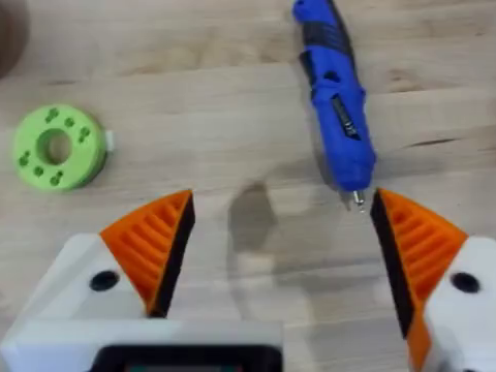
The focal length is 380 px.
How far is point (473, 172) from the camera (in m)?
0.412
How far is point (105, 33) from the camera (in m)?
0.413
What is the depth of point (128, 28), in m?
0.414
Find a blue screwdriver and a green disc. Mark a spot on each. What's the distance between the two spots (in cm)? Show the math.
Blue screwdriver: pixel (327, 57), depth ~ 37.7 cm
Green disc: pixel (58, 120), depth ~ 38.7 cm
Difference in the image plane ~ 28.0 cm
Depth difference = 38.7 - 37.7 = 1.0 cm
Straight-line distance = sqrt(difference in the image plane**2 + depth difference**2) = sqrt(28.0**2 + 1.0**2) = 28.0 cm
